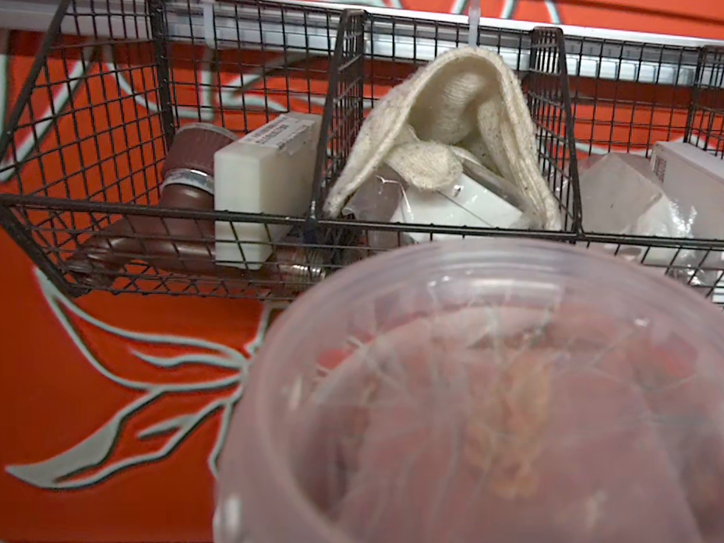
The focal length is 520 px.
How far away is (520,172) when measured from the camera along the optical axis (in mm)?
228

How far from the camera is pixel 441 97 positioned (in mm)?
240

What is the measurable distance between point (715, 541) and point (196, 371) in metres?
0.444

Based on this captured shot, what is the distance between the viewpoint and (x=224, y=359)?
468 millimetres

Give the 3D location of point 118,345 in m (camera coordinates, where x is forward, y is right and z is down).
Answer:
(0.476, -0.177, 0.049)

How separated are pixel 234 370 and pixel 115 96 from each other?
20.8cm

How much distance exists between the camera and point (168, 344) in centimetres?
47.0

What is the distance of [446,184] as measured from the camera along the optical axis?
0.215 m

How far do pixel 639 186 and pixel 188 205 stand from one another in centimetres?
22.1

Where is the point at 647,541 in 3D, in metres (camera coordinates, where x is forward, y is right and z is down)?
(0.066, 0.037, 0.033)

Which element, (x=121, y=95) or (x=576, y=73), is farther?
(x=121, y=95)

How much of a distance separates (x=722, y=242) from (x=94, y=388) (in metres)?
0.469

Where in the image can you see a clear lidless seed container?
[512,464]

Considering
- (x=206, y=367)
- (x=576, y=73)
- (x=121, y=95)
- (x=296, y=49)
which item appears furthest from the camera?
(x=206, y=367)

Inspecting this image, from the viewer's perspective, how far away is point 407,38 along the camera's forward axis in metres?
0.312

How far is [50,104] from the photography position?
0.411m

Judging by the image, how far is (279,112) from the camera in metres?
0.379

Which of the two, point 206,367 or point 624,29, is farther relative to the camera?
point 206,367
